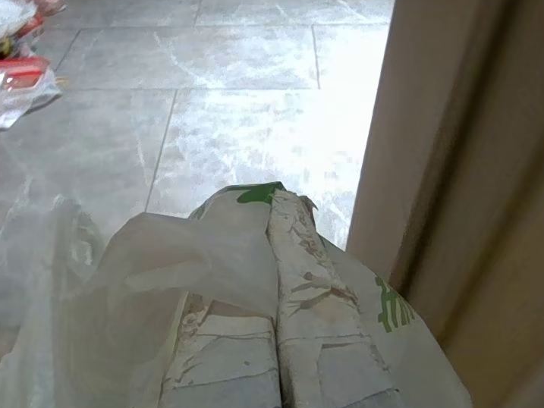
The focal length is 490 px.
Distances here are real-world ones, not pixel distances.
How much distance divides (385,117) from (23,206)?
90.0cm

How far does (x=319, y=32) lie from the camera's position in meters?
1.701

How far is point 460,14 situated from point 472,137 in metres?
0.070

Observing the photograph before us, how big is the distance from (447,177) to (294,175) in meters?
0.830

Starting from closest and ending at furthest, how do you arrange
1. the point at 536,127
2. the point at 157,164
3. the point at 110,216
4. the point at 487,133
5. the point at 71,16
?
1. the point at 536,127
2. the point at 487,133
3. the point at 110,216
4. the point at 157,164
5. the point at 71,16

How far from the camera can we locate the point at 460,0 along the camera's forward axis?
0.301 metres

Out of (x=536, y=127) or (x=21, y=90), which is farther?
(x=21, y=90)

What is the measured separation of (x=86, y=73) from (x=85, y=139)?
348 mm

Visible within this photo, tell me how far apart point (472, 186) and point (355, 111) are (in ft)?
3.534

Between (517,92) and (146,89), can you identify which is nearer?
(517,92)

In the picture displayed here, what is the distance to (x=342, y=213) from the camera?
1080 millimetres

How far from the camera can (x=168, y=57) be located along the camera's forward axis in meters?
1.569

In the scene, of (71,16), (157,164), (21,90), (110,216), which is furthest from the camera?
(71,16)

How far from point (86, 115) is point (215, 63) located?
0.442 m

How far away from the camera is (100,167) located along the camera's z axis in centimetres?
117.4

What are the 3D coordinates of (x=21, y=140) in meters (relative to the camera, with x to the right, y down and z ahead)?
(-0.661, -0.168, 1.246)

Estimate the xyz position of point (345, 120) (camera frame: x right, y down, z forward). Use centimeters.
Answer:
(18.7, -21.7, 133.3)

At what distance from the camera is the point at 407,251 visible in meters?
0.407

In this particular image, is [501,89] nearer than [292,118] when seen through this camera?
Yes

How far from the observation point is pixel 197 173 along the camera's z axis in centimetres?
116.6

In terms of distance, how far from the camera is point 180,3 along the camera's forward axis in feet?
6.144

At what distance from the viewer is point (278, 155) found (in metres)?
1.220

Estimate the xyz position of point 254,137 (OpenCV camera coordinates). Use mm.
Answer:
(-48, -167, 1271)
